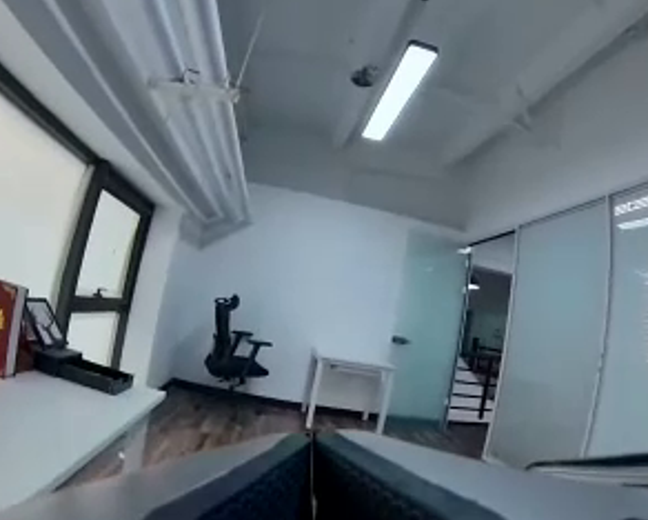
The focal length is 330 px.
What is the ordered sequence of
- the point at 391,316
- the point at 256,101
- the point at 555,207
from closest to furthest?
1. the point at 555,207
2. the point at 256,101
3. the point at 391,316

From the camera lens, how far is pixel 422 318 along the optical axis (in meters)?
3.899

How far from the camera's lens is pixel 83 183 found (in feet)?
5.593

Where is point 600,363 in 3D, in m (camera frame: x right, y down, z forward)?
(1.989, 0.723, 1.979)

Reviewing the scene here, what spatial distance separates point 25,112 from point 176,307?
2.406 meters

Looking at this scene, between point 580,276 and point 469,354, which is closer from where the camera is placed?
point 580,276

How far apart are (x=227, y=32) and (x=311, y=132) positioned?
174.1 cm

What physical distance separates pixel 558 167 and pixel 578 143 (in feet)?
0.980

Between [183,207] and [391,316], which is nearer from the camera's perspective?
[183,207]

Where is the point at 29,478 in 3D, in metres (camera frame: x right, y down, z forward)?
(-0.484, 0.363, 0.378)

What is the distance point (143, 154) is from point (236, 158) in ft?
1.901

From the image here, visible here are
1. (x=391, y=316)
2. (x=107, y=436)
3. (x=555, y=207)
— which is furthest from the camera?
(x=391, y=316)

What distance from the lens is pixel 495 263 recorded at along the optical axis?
4.105 m

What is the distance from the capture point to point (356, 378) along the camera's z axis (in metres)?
3.645

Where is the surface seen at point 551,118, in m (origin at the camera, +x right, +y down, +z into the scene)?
(2.250, -1.397, 2.857)

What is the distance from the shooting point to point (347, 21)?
7.614 ft

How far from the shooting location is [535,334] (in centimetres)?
270.4

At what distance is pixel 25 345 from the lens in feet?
2.748

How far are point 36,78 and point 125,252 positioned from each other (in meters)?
1.686

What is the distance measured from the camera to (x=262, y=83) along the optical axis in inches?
125.00

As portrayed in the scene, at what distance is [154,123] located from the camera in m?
1.771

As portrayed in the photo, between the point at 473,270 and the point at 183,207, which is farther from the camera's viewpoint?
the point at 473,270

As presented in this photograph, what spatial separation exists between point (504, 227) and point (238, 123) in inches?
123.92
